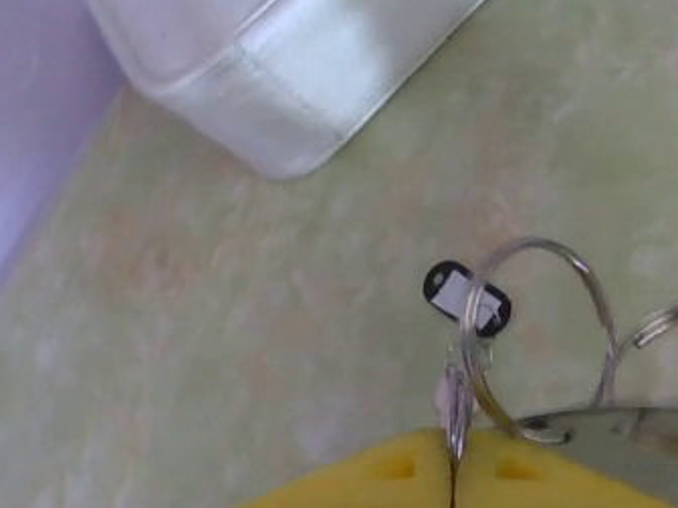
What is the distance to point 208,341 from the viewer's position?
430mm

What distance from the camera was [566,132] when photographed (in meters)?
0.349

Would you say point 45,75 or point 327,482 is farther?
point 45,75

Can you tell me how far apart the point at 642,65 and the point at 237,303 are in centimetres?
23.6

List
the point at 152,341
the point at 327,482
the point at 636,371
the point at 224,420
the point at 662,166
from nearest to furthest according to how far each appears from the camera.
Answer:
the point at 327,482
the point at 636,371
the point at 662,166
the point at 224,420
the point at 152,341

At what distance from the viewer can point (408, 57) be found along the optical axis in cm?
41.0

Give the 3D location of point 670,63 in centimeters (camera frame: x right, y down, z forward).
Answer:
(14.7, -8.4, 33.0)

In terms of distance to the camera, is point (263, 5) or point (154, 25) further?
point (154, 25)

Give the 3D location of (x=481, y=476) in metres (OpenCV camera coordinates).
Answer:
(0.014, 0.022, 0.079)

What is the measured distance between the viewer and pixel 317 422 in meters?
0.366

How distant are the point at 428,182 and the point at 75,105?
13.17 inches

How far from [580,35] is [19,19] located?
0.397 m

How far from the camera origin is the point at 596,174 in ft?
1.085

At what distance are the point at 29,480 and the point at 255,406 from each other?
155 mm

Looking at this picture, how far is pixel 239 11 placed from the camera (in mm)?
375

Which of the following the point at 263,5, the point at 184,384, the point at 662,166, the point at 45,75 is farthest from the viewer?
the point at 45,75

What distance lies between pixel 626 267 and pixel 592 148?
61 millimetres

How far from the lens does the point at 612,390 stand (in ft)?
0.951

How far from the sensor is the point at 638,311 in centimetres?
29.6

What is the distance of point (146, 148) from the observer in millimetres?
545

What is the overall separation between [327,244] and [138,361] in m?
0.129

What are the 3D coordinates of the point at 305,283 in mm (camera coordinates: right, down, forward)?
(-16, 14, 406)

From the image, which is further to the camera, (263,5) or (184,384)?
(184,384)
